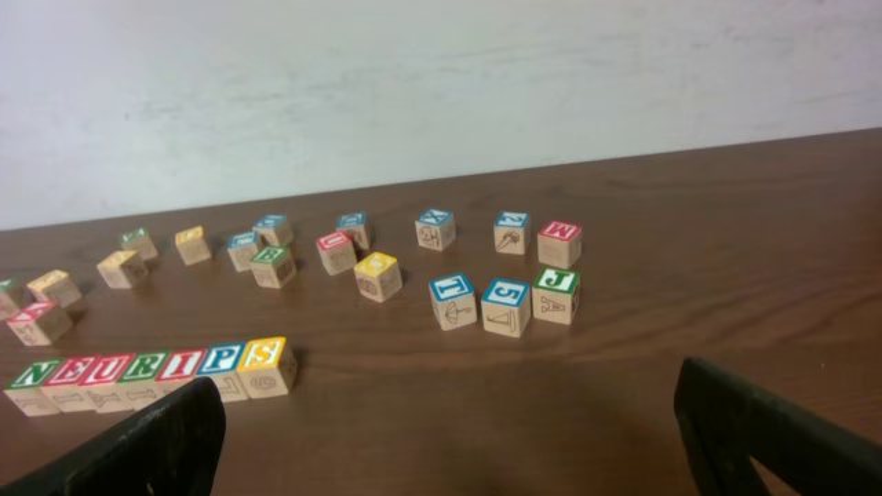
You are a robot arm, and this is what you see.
Would the yellow-faced cube at 378,270 make it through a 6 cm-wide passage? Yes or no? yes
hey which is further back, the yellow-faced cube at 378,270 or the blue-printed cube at 506,296 yellow-faced cube
the blue-printed cube at 506,296 broader than 9 cm
Yes or no? no
Can you measure the blue-printed cube at 506,296 to the yellow-faced cube at 378,270 in centimetres? Digits only. 11.7
